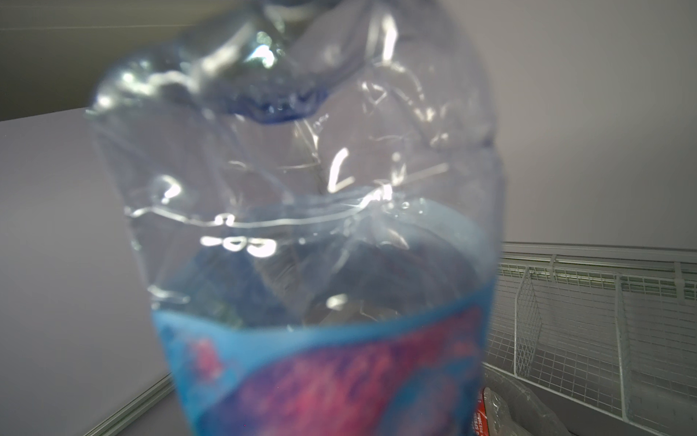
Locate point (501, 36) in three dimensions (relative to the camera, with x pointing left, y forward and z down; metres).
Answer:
(-0.213, 0.336, -0.235)

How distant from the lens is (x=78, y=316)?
1.581 ft

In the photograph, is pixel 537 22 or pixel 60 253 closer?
pixel 537 22

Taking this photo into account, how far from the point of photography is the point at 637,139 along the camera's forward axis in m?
0.279

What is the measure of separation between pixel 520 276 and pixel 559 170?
18.9 centimetres

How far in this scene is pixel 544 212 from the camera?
37.9cm

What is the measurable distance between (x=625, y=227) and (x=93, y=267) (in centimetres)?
89.2

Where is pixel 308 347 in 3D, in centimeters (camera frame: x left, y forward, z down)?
(2.2, 13.9, 6.7)

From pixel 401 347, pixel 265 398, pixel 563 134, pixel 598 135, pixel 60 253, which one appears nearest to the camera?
pixel 401 347

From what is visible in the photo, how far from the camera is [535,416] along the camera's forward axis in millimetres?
340

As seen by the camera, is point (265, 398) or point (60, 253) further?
point (60, 253)

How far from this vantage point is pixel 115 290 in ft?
1.703

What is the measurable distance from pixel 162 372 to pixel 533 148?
0.831m

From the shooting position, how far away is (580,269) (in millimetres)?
365

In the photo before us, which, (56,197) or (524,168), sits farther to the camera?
(56,197)

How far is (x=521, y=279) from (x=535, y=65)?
321 millimetres

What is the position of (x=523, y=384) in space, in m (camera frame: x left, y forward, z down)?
(-0.255, 0.363, 0.226)

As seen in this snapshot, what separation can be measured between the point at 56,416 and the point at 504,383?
30.83 inches

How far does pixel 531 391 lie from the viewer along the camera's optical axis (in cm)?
35.5

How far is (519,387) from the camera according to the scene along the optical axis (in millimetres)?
365

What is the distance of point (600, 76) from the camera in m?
0.282

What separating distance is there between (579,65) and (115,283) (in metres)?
0.851

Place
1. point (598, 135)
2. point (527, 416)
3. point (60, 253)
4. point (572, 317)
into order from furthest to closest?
point (60, 253)
point (572, 317)
point (527, 416)
point (598, 135)
